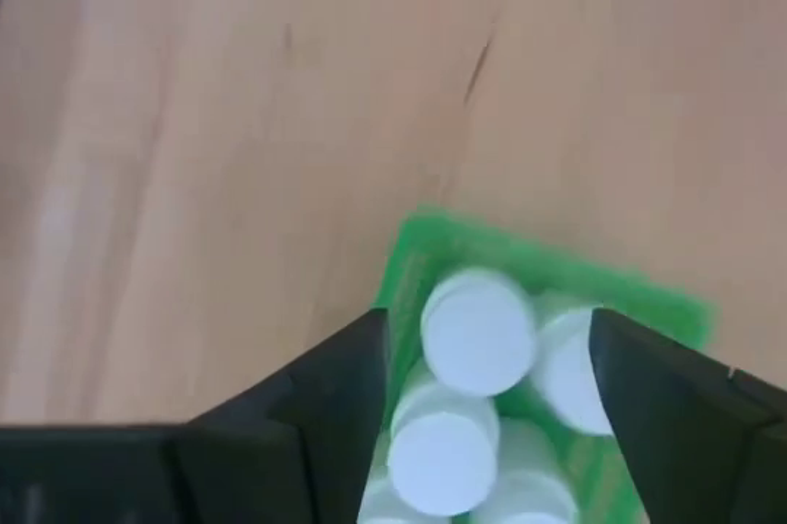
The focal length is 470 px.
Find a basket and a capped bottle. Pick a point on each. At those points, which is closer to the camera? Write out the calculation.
Basket: pixel (557, 277), depth ~ 22.2 cm
Capped bottle: pixel (477, 334), depth ~ 15.7 cm
Depths: 15.7 < 22.2
Closer to the camera: capped bottle
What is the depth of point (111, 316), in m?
0.231
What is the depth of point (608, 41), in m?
0.212
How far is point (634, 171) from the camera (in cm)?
21.7
